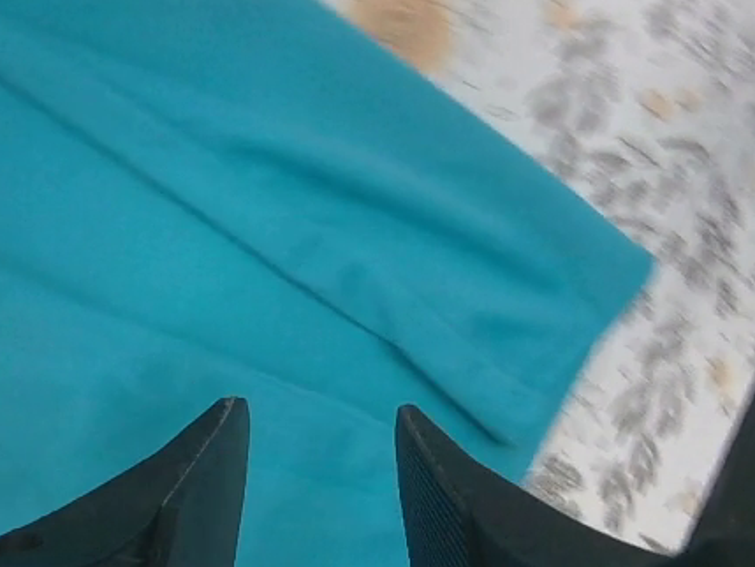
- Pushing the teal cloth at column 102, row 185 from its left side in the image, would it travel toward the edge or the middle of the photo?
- The middle
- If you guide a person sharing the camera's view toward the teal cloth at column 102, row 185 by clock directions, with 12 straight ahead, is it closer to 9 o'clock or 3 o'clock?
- 9 o'clock
